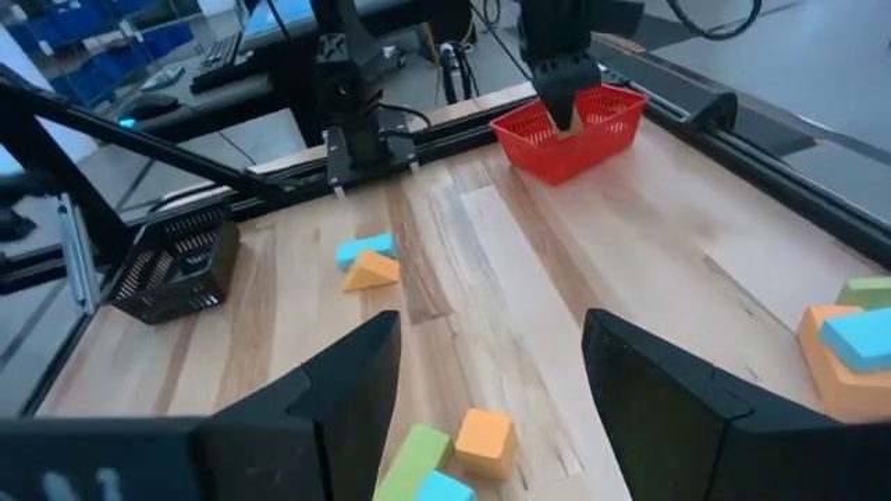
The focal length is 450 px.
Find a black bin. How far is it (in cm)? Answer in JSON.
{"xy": [159, 272], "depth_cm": 54.4}
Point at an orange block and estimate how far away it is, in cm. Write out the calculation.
Location: (487, 436)
Edge pixels: (478, 475), (494, 412)
Size in the image = √((494 − 478)² + (475 − 412)²) = 65 px
True size ≈ 3.9 cm
Distance from the camera = focal length × true size ÷ size in the image = 450 × 3.9 ÷ 65 = 27.0 cm
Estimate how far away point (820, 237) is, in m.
0.375
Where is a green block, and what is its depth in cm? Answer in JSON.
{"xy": [425, 451], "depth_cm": 29.1}
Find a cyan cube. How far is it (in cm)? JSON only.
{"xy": [855, 334], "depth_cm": 25.7}
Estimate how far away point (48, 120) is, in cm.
50.6
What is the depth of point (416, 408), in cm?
33.8
